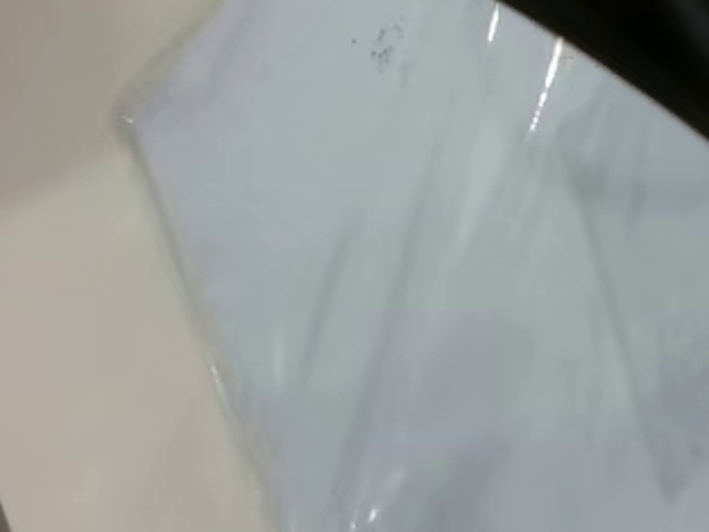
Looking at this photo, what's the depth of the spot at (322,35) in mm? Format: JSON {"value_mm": 338}
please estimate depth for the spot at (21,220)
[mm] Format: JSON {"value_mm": 411}
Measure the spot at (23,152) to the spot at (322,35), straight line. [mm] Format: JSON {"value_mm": 120}
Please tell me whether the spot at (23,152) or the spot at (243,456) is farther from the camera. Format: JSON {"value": "spot at (23,152)"}
